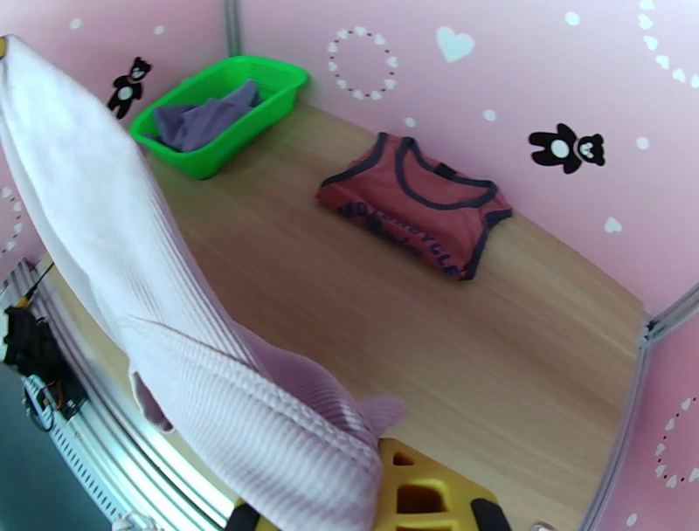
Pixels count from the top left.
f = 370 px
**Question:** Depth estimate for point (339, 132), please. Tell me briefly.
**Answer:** Approximately 75.4 cm.

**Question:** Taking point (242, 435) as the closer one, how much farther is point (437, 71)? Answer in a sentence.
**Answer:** The gap is 50.5 cm.

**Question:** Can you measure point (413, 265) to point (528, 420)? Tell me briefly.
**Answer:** Best guess: 30.5 cm.

